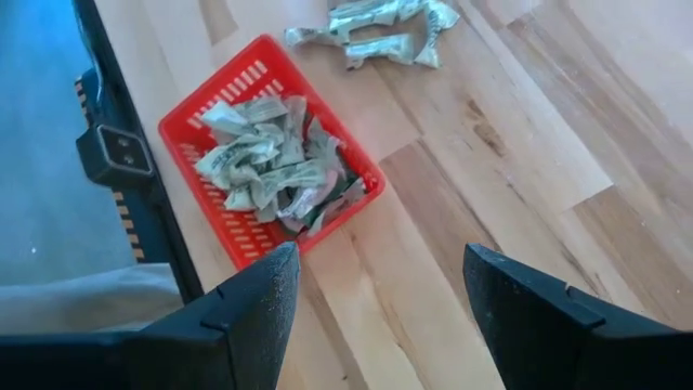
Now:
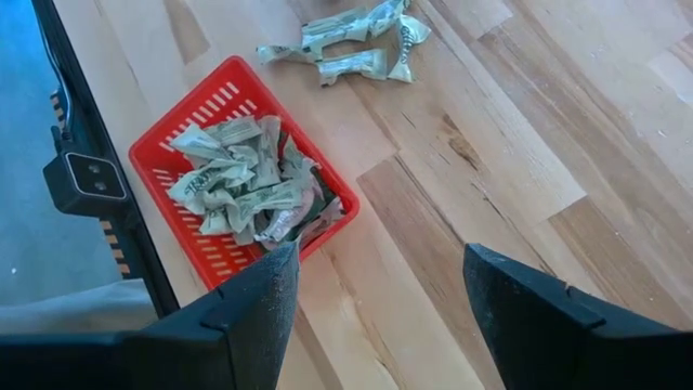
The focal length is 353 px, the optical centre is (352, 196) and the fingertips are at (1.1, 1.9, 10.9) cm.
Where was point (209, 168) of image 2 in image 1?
[236, 143]
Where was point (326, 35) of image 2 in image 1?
[354, 18]
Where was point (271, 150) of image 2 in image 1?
[296, 129]
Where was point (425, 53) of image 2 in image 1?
[452, 39]
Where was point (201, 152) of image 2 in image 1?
[229, 127]
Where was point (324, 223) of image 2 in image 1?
[346, 203]
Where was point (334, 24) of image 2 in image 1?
[362, 8]
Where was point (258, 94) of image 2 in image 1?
[285, 74]
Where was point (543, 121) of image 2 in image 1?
[570, 109]
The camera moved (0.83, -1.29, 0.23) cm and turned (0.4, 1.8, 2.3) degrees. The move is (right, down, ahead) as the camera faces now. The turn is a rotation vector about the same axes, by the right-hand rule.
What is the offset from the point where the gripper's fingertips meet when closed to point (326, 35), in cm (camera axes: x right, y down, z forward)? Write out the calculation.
Same point in image 1: (354, 18)
Lens distortion: small
With the camera's turn undone = (354, 18) rotated by (-0.4, -1.8, -2.3) degrees = (336, 21)
Disparity in y = 21 − 35 = -14 px
Pixels from centre = 21 − 196 = -175 px
Depth = (focal length × move down − pixels from centre × move ahead) / disparity = (353 × (-1.29) − (-175) × 0.23) / (-14) = (-455.37 − (-40.25)) / (-14) = -415.12 / (-14) = 29.7 cm
Right of the camera = (x − centre x) × depth / focal length = (326 − 352) × 29.7 / 353 = -2.2 cm
Down from the camera = (y − centre y) × depth / focal length = (35 − 196) × 29.7 / 353 = -13.5 cm
From the fingertips = (right, down, depth) − fingertips = (-2.2, -13.5, 29.7) − (1.1, 1.9, 10.9) = (-3.3, -15.4, 18.8) cm
Between the fingers? no
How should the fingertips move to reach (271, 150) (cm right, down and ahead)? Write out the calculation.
Same point in image 1: (296, 129)
Lens distortion: small
With the camera's turn undone = (296, 129) rotated by (-0.4, -1.8, -2.3) degrees = (282, 134)
Disparity in y = 134 − 150 = -16 px
Pixels from centre = 134 − 196 = -62 px
Depth = (focal length × move down − pixels from centre × move ahead) / disparity = (353 × (-1.29) − (-62) × 0.23) / (-16) = (-455.37 − (-14.26)) / (-16) = -441.11 / (-16) = 27.6 cm
Right of the camera = (x − centre x) × depth / focal length = (271 − 352) × 27.6 / 353 = -6.3 cm
Down from the camera = (y − centre y) × depth / focal length = (150 − 196) × 27.6 / 353 = -3.6 cm
From the fingertips = (right, down, depth) − fingertips = (-6.3, -3.6, 27.6) − (1.1, 1.9, 10.9) = (-7.4, -5.5, 16.7) cm
Between the fingers? no
